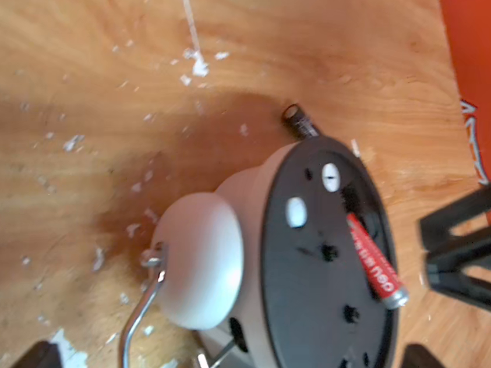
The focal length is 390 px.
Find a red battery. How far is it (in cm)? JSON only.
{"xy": [383, 278], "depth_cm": 20.0}
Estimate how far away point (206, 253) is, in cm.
14.0
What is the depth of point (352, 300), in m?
0.18
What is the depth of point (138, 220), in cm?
16.9
